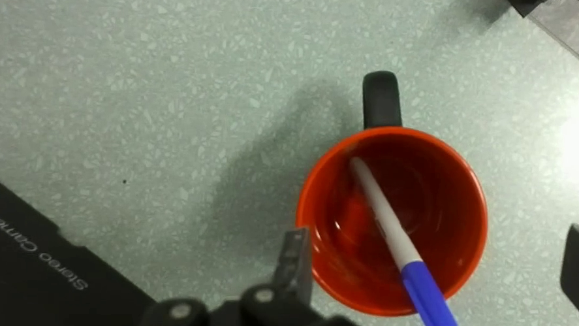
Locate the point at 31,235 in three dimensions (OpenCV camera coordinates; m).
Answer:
(-0.156, 0.045, 0.310)

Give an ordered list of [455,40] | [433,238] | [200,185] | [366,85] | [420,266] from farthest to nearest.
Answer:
[200,185], [455,40], [433,238], [366,85], [420,266]

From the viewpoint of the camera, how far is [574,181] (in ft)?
0.943

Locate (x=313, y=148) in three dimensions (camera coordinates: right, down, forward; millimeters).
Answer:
(16, -9, 311)

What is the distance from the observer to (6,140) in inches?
13.28

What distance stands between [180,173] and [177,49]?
79 mm

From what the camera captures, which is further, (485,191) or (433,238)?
(485,191)

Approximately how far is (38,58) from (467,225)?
285 mm

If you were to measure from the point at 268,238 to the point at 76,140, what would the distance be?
0.140 meters

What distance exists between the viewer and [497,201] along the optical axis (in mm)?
295

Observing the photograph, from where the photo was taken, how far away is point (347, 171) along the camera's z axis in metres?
0.283

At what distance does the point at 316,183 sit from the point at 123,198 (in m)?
0.157

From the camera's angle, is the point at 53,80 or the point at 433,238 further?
the point at 53,80

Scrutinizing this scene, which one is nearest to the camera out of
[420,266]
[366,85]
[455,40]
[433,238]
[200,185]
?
[420,266]

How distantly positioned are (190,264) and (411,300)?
0.526 ft

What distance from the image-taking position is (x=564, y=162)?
0.288 meters

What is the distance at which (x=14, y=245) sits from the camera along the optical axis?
292 mm

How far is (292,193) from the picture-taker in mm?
314

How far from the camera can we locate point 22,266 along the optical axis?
281 millimetres

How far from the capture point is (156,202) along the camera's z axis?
12.87 inches

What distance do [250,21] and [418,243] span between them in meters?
0.174

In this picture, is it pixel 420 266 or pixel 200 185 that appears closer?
pixel 420 266

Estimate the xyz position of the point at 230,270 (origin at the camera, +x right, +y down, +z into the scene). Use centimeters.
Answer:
(-3.9, 7.2, 32.4)
